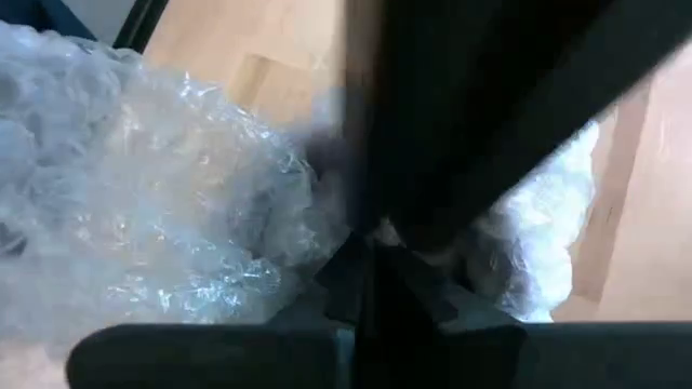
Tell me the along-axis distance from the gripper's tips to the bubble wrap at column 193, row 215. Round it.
Approx. 1 in.
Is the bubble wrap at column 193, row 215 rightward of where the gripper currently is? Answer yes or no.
No.
